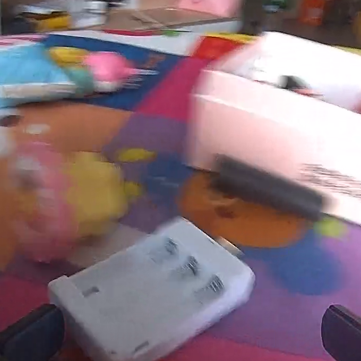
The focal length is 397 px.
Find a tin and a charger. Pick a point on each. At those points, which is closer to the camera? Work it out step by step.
Tin: pixel (48, 207), depth ~ 15.8 cm
Charger: pixel (154, 297), depth ~ 13.6 cm
Comparison: 13.6 < 15.8
Closer to the camera: charger
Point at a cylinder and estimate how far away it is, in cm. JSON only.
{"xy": [266, 185], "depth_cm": 22.9}
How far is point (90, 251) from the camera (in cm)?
19.1
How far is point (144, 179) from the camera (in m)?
0.245
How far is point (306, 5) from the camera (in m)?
3.714
